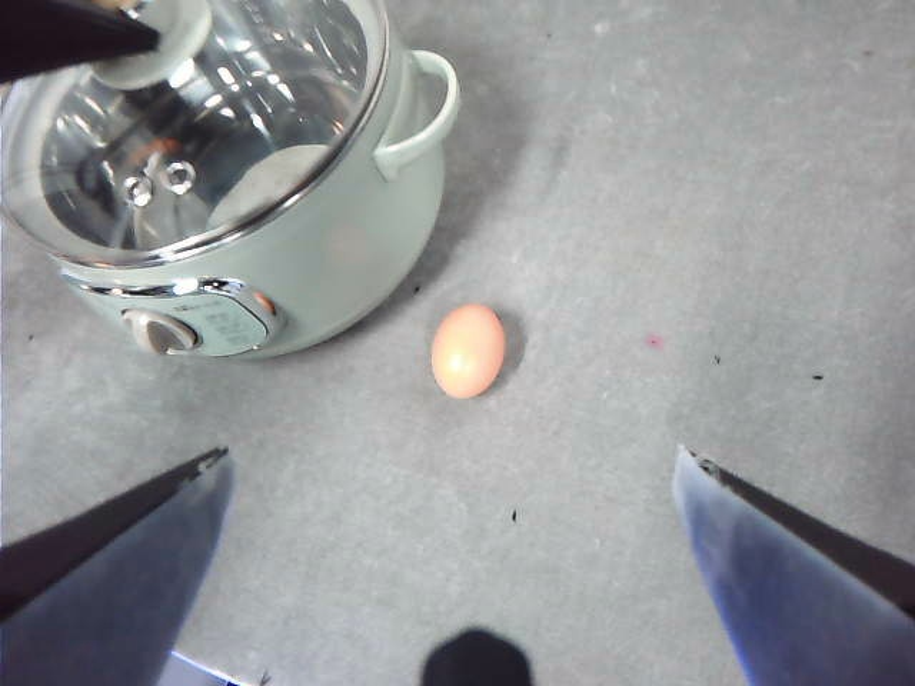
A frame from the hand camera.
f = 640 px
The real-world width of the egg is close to forty-two millimetres.
